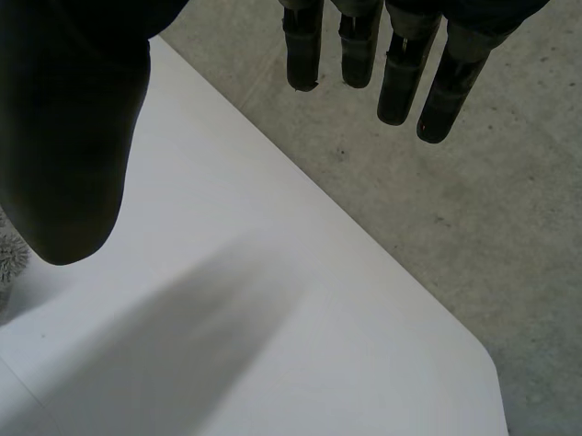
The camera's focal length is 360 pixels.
Taking depth into account, the spot at pixel 158,383 and the spot at pixel 199,109 are 45.3 cm apart.
Comparing how far the spot at pixel 158,383 and the spot at pixel 199,109 are from the camera, the nearer is the spot at pixel 158,383.
The spot at pixel 470,136 lies at a distance from the spot at pixel 447,302 of about 29.2 cm.
From the lens, the spot at pixel 447,302 is about 65.2 cm away.
Between the spot at pixel 553,178 and the spot at pixel 498,309, the greater distance from the camera belongs to the spot at pixel 498,309.
Looking through the camera, the spot at pixel 241,51 is about 67.1 cm away.
The z-distance from the camera to the spot at pixel 470,136 is 56.5 cm.
